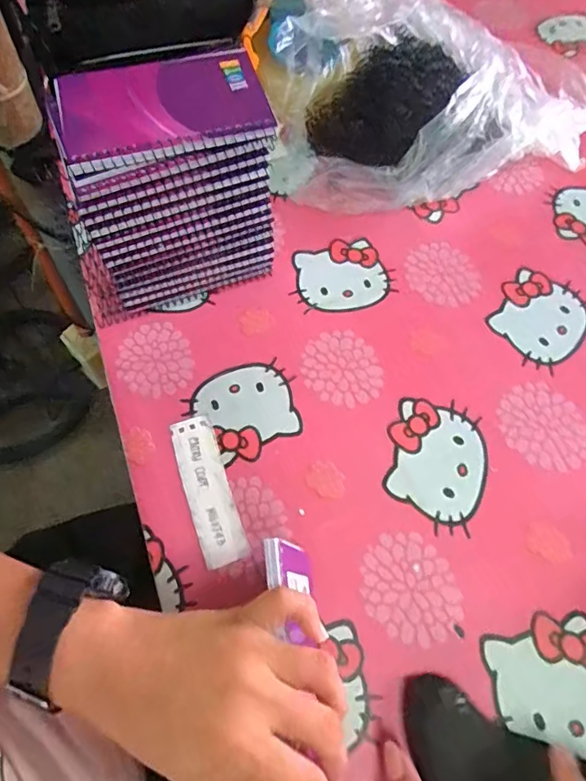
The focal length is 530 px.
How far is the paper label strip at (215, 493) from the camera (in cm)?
38.6
